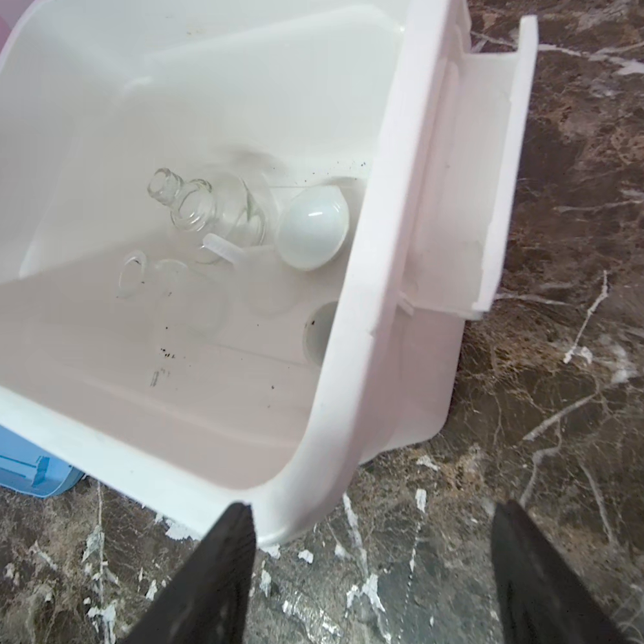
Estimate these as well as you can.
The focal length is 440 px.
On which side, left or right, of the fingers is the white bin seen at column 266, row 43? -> left
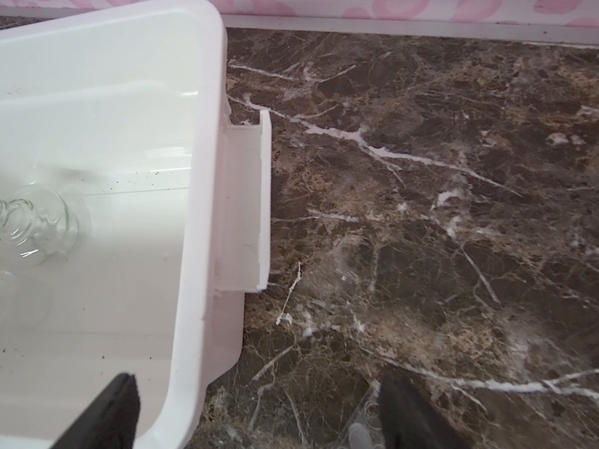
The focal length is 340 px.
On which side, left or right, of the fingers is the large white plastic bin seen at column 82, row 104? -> left
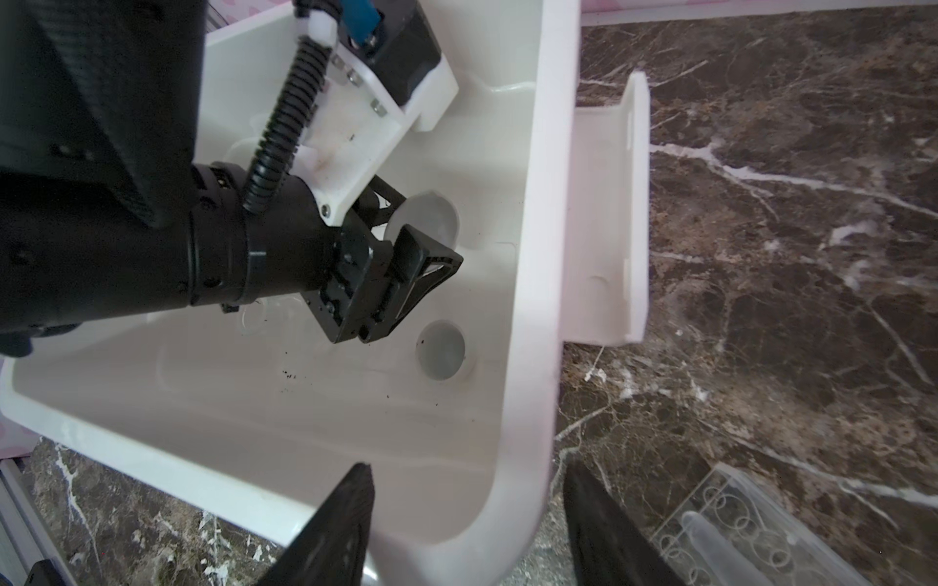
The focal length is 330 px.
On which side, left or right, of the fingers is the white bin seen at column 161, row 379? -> left
